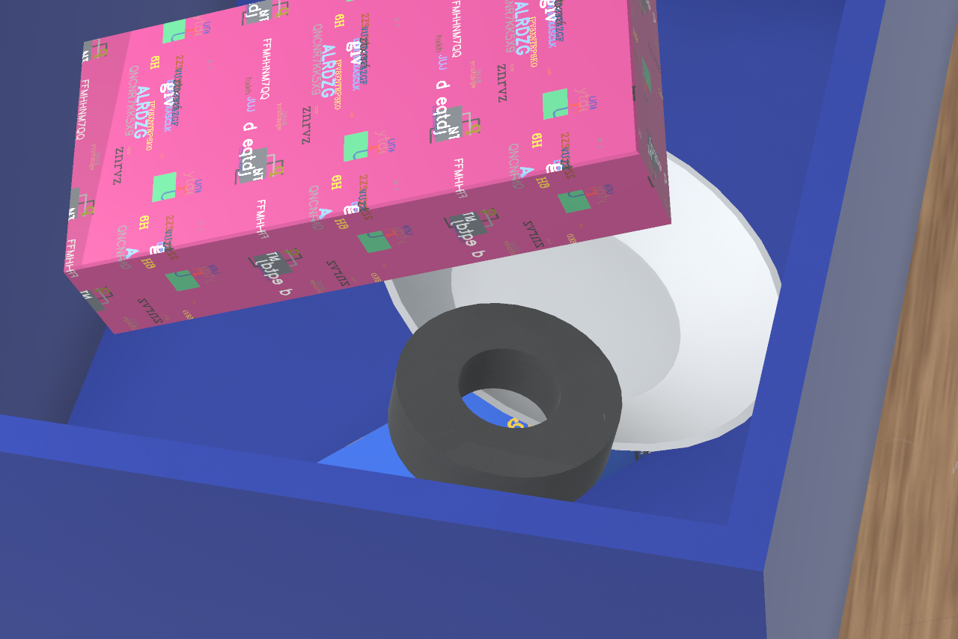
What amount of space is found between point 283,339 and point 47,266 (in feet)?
0.32

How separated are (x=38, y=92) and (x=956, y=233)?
337 millimetres

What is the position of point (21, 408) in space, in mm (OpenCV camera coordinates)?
(-160, 31, 901)

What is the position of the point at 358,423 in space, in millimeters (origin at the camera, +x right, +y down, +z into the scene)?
(-43, 38, 928)

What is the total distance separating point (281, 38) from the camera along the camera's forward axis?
0.78 m

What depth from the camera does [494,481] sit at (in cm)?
76.6

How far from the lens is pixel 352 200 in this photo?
28.89 inches

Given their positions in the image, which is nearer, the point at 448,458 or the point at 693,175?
the point at 448,458

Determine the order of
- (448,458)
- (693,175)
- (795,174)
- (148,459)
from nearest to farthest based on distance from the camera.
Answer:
(148,459) < (448,458) < (693,175) < (795,174)

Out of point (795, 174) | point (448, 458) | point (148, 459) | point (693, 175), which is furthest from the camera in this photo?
point (795, 174)

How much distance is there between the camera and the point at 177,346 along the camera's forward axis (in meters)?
0.96

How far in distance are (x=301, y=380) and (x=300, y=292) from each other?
18.0 cm

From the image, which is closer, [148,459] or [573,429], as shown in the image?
[148,459]

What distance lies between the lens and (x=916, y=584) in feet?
2.85

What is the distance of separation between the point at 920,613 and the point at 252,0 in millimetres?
386

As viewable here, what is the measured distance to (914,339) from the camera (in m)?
0.93

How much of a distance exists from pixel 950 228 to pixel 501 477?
26.4 centimetres

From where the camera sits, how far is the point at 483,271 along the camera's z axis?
2.867ft

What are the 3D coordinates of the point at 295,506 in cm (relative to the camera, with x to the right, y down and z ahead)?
(-4.7, 4.8, 65.7)

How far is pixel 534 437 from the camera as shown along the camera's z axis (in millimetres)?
776

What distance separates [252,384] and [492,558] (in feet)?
1.00

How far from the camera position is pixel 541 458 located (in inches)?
30.35
